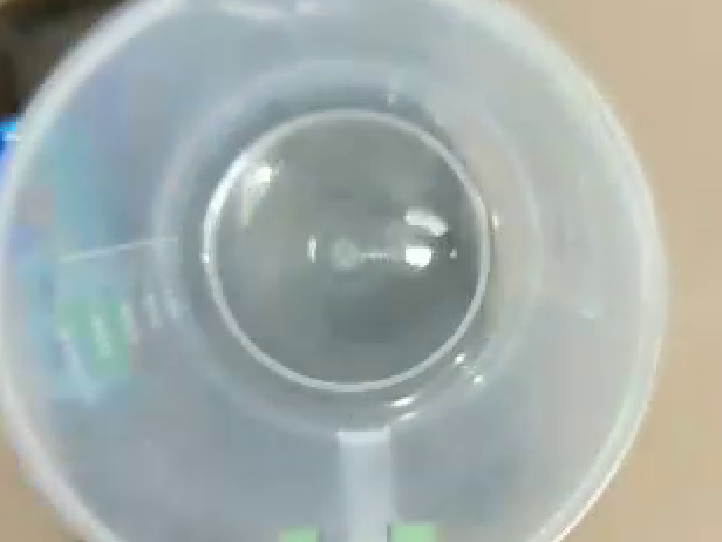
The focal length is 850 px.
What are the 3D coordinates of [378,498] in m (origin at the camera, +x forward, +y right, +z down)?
(0.151, 0.004, 0.041)

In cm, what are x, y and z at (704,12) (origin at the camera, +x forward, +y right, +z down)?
(49.7, 21.9, -16.6)

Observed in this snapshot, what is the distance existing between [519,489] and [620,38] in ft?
1.432

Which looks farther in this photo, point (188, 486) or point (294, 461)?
point (294, 461)

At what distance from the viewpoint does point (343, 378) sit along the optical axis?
0.184m

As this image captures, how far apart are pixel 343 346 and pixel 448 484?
4.7 cm

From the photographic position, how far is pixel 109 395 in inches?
5.15

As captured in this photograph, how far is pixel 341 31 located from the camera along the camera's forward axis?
131 millimetres

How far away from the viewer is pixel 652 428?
0.516 meters

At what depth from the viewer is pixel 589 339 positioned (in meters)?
0.129

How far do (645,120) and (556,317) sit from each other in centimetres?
40.0

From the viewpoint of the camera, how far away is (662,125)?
0.504 meters

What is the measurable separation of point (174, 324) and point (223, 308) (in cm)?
1.8

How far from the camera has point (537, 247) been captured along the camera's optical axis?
0.497ft

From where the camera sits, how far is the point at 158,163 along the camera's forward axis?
144 millimetres

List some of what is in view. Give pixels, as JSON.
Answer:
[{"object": "clear plastic spouted measuring beaker", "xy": [324, 256]}]

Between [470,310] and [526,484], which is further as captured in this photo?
[470,310]

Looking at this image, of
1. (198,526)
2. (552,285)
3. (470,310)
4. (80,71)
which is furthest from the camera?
(470,310)
